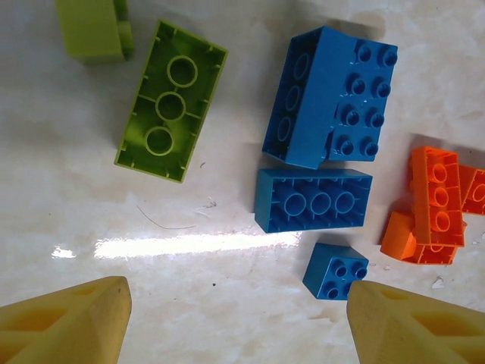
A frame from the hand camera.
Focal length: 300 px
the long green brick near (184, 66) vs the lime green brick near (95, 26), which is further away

The long green brick

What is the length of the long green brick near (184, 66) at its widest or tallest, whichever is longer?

Approximately 6.3 cm

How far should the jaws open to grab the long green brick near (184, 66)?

Approximately 3.2 cm

